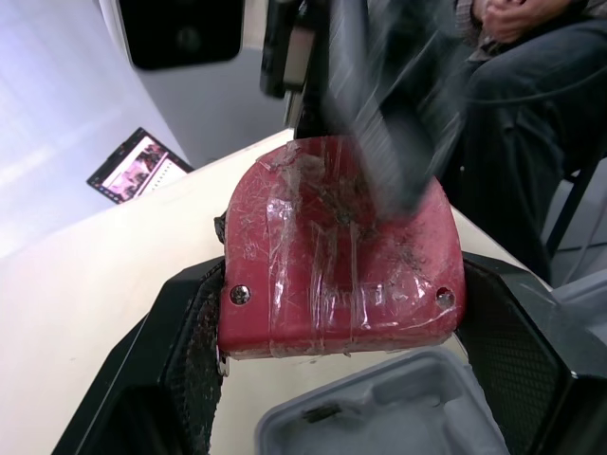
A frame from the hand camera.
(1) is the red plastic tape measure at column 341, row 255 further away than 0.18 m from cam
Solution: no
